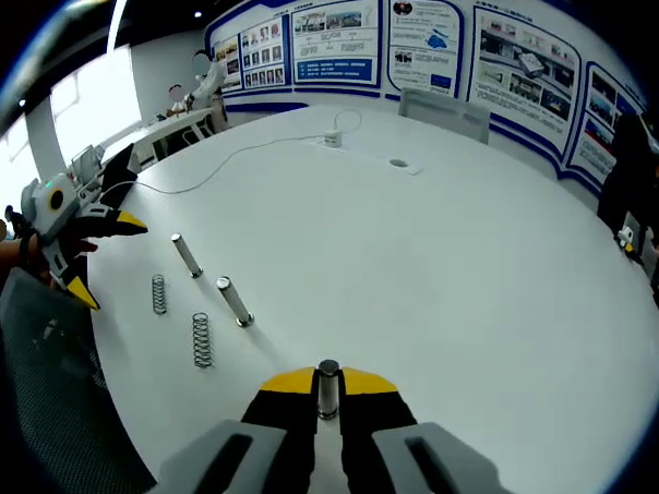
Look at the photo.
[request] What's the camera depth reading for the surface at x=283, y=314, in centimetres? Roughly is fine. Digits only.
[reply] 20
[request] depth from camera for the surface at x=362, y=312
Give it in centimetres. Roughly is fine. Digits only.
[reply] 20
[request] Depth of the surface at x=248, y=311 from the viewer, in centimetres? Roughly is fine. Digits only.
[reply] 20
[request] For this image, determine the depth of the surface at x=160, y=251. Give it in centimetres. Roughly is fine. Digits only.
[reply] 27
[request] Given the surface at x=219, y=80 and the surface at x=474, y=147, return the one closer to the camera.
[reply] surface at x=474, y=147
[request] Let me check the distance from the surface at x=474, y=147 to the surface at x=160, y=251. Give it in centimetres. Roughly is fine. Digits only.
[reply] 90
